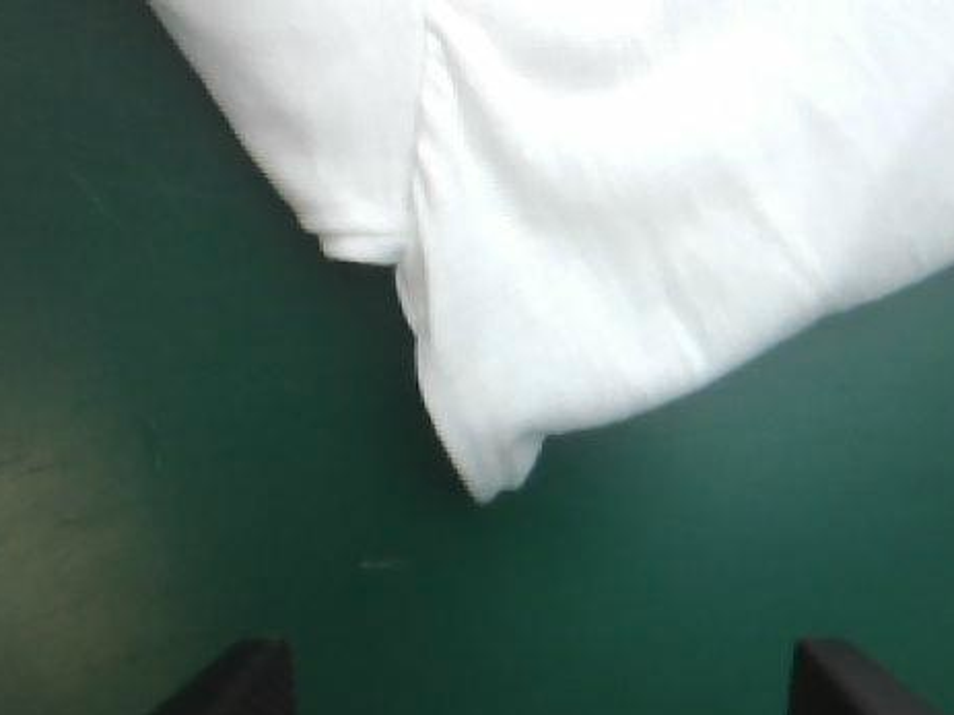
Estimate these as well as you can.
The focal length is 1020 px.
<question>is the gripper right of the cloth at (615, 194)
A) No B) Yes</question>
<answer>A</answer>
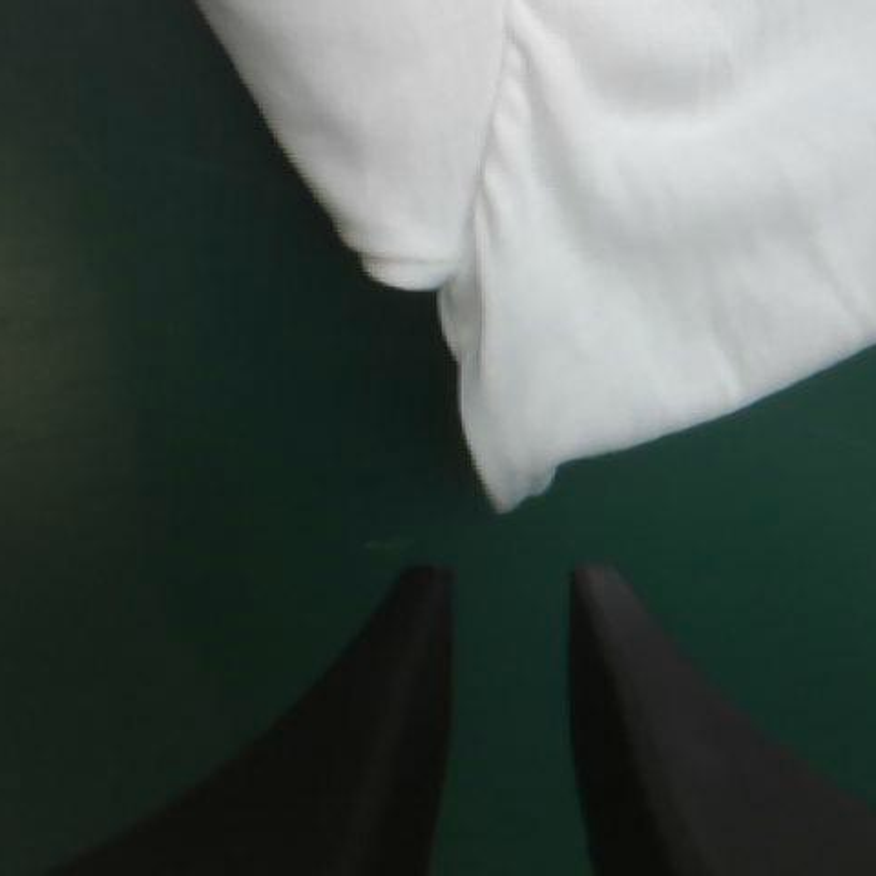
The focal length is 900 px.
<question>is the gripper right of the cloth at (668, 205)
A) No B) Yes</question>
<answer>A</answer>
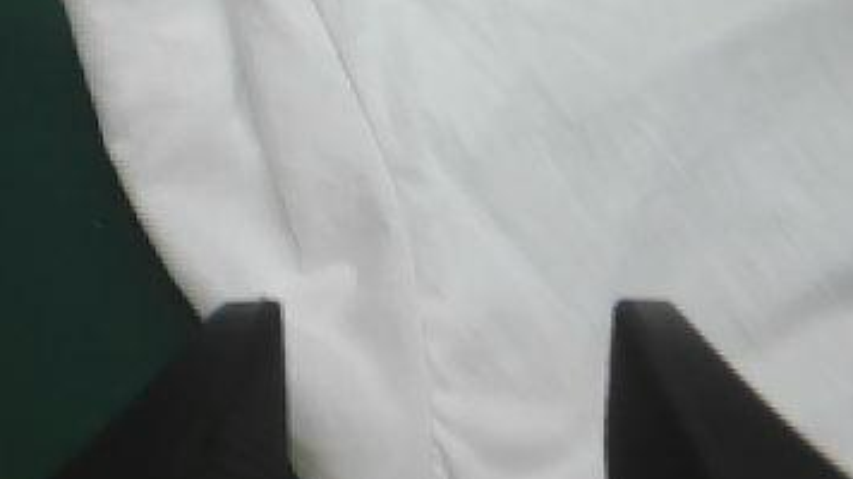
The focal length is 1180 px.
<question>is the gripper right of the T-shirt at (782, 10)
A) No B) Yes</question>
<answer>A</answer>
